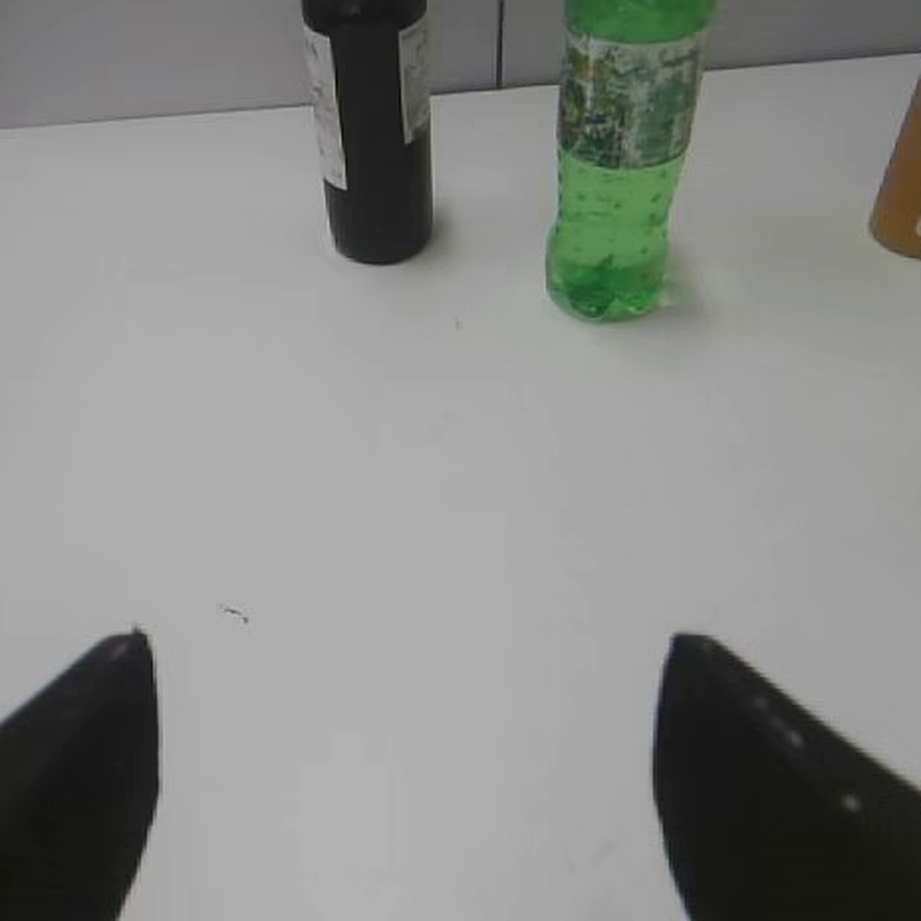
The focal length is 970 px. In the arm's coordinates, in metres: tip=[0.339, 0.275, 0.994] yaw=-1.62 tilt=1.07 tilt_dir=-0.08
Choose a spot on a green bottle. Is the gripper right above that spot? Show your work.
Green bottle: pixel (632, 50)
Going straight down, the gripper lands: below the image
Gap right in the image ~ 0.095 m
Gap up in the image ~ 0.312 m
Image right, in the arm's axes = (cos(yaw), sin(yaw)) = (cos(-1.62), sin(-1.62)) = (-0.049, -0.999)
Image up, in the arm's axes = (-sin(yaw), cos(yaw)) = (0.999, -0.049)
Move = gap right * image right + gap up * image up = 0.095 * (-0.049, -0.999) + 0.312 * (0.999, -0.049) = (0.307, -0.110) m
New position = tip + move = (0.339, 0.275) + (0.307, -0.110) = (0.646, 0.165) m
Distance to move = sqrt(0.307**2 + (-0.110)**2) = 0.326 m
Lined up (within 0.02 m)? 0.326 >= 0.02, so no
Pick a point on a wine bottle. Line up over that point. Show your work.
Wine bottle: pixel (368, 44)
Going straight down, the gripper lands: below the image
Gap right in the image ~ -0.008 m
Gap up in the image ~ 0.366 m
Image right, in the arm's axes = (cos(yaw), sin(yaw)) = (cos(-1.62), sin(-1.62)) = (-0.049, -0.999)
Image up, in the arm's axes = (-sin(yaw), cos(yaw)) = (0.999, -0.049)
Move = gap right * image right + gap up * image up = -0.008 * (-0.049, -0.999) + 0.366 * (0.999, -0.049) = (0.366, -0.010) m
New position = tip + move = (0.339, 0.275) + (0.366, -0.010) = (0.705, 0.265) m
Distance to move = sqrt(0.366**2 + (-0.010)**2) = 0.366 m
Already lined up (within 0.02 m)? 0.366 >= 0.02, so no
